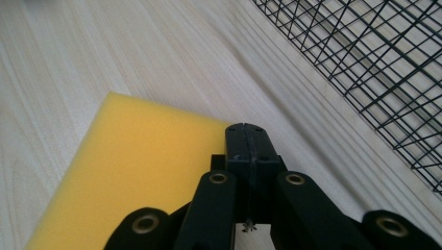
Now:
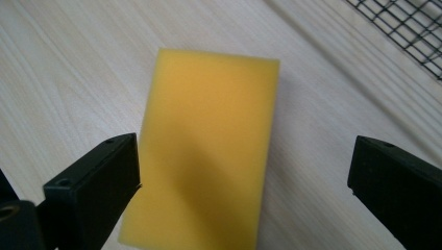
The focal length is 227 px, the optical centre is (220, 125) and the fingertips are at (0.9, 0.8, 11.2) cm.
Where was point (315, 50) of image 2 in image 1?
[283, 116]
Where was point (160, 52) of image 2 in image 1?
[107, 95]
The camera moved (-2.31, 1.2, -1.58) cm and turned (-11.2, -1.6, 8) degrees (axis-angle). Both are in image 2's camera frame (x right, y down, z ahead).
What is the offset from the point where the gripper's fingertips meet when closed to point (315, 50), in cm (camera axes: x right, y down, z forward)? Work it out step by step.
Match in image 1: (283, 116)
Lens distortion: small
With the camera's turn undone = (283, 116) rotated by (11.2, 1.6, -8) degrees = (287, 61)
Parallax in x = 287 - 315 = -28 px
Pixels from centre = 287 - 220 = 67 px
Depth = (focal length * move right - pixels from centre * move ahead) / parallax = (227 * (-2.31) - 67 * (-1.58)) / (-28) = (-524.37 - (-105.86)) / (-28) = -418.51 / (-28) = 14.9 cm
Right of the camera = (x - centre x) * depth / focal length = (315 - 220) * 14.9 / 227 = 6.2 cm
Down from the camera = (y - centre y) * depth / focal length = (50 - 125) * 14.9 / 227 = -4.9 cm
From the fingertips = (right, down, depth) - fingertips = (6.2, -4.9, 14.9) - (0.9, 0.8, 11.2) = (5.3, -5.7, 3.7) cm
Between the fingers? no
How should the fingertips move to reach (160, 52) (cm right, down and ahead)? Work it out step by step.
Match in image 1: (107, 95)
Lens distortion: small
With the camera's turn undone = (107, 95) rotated by (11.2, 1.6, -8) degrees = (104, 65)
Parallax in x = 104 - 160 = -56 px
Pixels from centre = 104 - 220 = -116 px
Depth = (focal length * move right - pixels from centre * move ahead) / parallax = (227 * (-2.31) - (-116) * (-1.58)) / (-56) = (-524.37 - 183.28) / (-56) = -707.65 / (-56) = 12.6 cm
Right of the camera = (x - centre x) * depth / focal length = (160 - 220) * 12.6 / 227 = -3.3 cm
Down from the camera = (y - centre y) * depth / focal length = (52 - 125) * 12.6 / 227 = -4.1 cm
From the fingertips = (right, down, depth) - fingertips = (-3.3, -4.1, 12.6) - (0.9, 0.8, 11.2) = (-4.2, -4.9, 1.4) cm
Between the fingers? no
